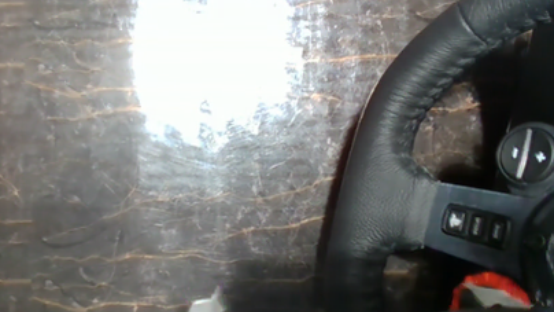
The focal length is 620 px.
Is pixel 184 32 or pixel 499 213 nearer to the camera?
pixel 499 213

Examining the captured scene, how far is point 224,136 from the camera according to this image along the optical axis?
16.64 inches

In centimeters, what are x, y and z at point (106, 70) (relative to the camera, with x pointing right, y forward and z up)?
(-11.6, 41.7, 5.8)

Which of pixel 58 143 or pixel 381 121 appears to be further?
pixel 58 143

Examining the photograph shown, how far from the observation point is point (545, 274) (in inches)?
11.16

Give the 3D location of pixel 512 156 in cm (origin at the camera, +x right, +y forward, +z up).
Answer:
(10.9, 29.9, 0.0)

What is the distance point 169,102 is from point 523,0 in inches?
8.93

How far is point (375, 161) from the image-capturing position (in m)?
0.337

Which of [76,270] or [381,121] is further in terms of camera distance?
[76,270]

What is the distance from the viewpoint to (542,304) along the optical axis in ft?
0.930

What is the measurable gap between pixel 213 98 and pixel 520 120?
7.51 inches

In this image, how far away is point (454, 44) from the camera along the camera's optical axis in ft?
1.026

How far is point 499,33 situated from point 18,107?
0.303 m

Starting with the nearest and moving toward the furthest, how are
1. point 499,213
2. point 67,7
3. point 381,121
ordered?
point 499,213 < point 381,121 < point 67,7

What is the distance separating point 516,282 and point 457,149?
0.500 feet

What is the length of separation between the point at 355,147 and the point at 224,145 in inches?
4.36

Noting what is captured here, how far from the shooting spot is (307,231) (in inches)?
16.81

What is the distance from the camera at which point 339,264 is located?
361mm

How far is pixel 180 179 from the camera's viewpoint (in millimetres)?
421

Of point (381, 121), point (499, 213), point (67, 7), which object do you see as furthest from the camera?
point (67, 7)

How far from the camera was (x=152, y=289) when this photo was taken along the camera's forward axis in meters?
0.420

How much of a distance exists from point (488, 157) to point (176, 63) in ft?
0.726

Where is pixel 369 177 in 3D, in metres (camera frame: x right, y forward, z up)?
(0.050, 0.339, -0.012)
